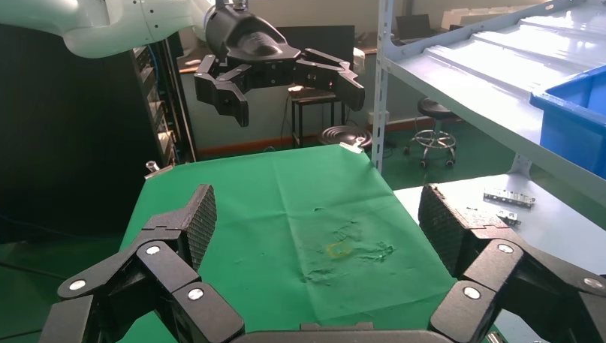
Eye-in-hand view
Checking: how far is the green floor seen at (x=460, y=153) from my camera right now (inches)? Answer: Around 102 in.
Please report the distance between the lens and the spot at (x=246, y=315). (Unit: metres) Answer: Approximately 0.50 m.
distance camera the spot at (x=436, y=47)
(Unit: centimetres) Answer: 71 cm.
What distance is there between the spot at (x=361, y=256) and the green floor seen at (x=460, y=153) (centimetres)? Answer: Close to 231 cm.
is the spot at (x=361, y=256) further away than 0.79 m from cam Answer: No.
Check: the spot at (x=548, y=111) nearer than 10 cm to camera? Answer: No.
